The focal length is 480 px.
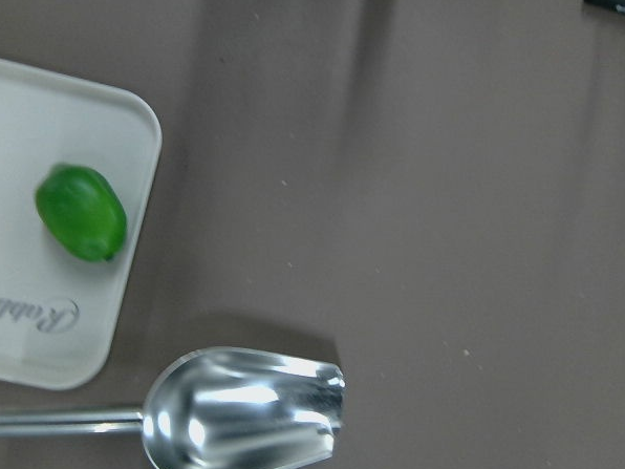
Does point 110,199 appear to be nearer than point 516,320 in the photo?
Yes

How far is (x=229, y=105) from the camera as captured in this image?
0.37m

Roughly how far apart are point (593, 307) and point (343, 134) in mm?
254

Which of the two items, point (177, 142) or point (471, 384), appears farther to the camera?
point (471, 384)

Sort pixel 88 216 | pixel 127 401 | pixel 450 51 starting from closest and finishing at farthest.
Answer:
pixel 88 216 < pixel 127 401 < pixel 450 51

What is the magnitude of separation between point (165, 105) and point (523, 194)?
29.3 centimetres

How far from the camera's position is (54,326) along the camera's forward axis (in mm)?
352

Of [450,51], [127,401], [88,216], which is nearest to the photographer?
[88,216]

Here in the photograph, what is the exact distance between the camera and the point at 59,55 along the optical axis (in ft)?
1.15

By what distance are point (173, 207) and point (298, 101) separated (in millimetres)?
125

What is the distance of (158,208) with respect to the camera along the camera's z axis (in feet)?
1.19

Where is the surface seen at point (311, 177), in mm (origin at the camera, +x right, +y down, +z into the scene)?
(0, -44, 376)

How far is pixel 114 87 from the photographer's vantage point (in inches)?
14.03

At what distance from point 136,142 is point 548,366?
37.3 centimetres

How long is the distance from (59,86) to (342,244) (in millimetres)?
239

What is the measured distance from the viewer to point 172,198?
1.191ft

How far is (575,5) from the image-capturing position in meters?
0.40

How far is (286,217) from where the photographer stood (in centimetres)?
37.4

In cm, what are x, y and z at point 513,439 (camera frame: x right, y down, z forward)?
(16.4, 16.8, 40.0)

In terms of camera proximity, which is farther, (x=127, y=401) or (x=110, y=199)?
(x=127, y=401)

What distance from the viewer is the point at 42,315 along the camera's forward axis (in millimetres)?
352

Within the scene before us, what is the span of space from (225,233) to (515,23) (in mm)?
289

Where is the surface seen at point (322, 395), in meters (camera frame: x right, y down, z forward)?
(0.008, 0.122, 0.371)
